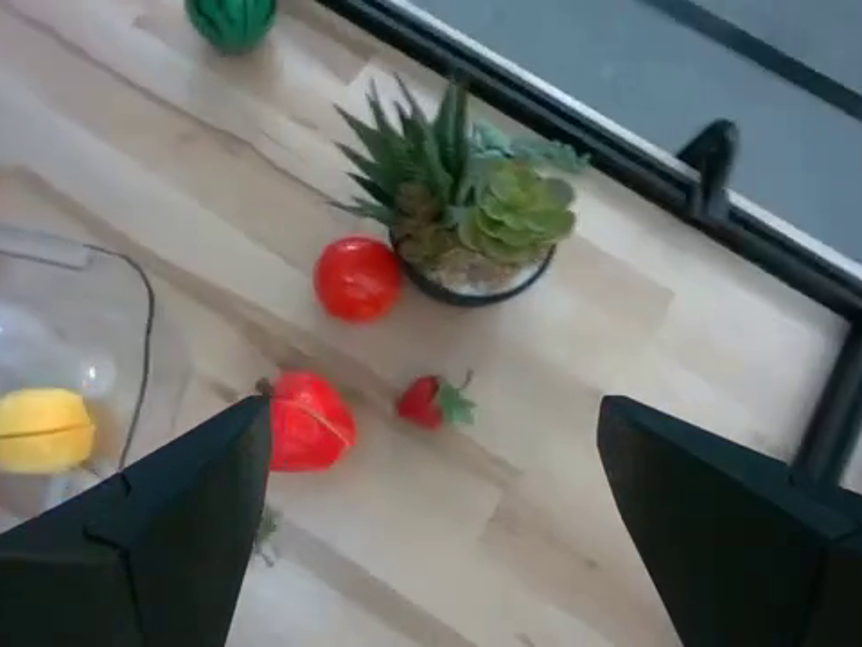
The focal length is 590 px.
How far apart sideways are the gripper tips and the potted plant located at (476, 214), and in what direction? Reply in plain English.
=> Around 0.034 metres right.
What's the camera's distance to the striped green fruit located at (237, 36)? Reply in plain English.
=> About 0.399 metres.
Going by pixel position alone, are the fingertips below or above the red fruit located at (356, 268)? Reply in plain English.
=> In the photo, the fingertips are below the red fruit located at (356, 268).
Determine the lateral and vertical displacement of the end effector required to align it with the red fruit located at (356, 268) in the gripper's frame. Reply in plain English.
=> Move the gripper 0.035 metres left and 0.038 metres down.
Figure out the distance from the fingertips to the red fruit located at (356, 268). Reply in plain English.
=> Around 0.252 metres, I'd say.
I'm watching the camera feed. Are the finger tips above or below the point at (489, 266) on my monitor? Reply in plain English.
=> The finger tips appear below the point at (489, 266) in the camera image.
